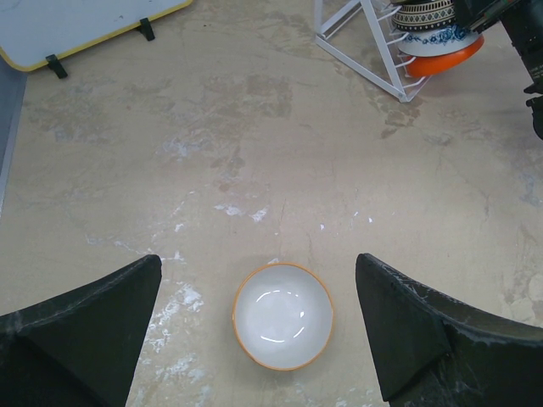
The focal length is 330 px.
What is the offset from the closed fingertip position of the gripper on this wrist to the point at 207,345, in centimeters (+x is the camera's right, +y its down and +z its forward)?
(-7.2, 13.8, 23.7)

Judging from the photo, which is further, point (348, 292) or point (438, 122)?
point (438, 122)

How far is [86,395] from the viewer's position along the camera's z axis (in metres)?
0.091

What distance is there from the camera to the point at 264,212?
0.451 meters

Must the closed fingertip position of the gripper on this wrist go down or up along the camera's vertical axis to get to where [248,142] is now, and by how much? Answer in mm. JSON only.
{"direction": "up", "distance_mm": 118}

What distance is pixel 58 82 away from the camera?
48.4 cm

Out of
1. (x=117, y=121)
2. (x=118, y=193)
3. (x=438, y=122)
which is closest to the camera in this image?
(x=118, y=193)

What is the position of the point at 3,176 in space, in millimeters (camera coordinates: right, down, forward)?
(-357, -39, 428)

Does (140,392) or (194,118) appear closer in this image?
(140,392)

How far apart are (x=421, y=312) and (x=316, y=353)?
0.978 feet

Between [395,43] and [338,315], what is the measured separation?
16.55 inches

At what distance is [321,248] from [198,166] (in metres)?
0.205

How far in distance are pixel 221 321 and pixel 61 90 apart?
40.7 centimetres

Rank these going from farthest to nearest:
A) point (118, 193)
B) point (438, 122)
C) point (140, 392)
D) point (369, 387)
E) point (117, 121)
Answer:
point (438, 122) → point (117, 121) → point (118, 193) → point (369, 387) → point (140, 392)

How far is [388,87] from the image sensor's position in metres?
0.537

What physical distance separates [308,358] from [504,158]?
1.486ft

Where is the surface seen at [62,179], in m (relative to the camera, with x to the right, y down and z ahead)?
(-0.284, -0.036, 0.435)

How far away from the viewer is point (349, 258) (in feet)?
1.451

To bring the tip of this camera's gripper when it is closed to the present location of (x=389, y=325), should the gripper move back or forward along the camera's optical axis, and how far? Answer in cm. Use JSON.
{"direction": "back", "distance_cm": 4.5}

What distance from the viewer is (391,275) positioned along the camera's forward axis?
0.362ft

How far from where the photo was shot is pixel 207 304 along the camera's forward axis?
0.401 meters

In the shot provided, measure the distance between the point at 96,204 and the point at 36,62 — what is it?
0.754ft

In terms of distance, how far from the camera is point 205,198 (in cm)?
44.8

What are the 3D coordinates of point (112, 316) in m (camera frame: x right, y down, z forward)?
(-0.053, 0.036, 0.106)

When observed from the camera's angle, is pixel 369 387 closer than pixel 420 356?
No

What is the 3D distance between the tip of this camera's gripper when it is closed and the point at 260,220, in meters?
0.299

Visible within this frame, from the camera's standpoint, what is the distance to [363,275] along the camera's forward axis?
0.440ft
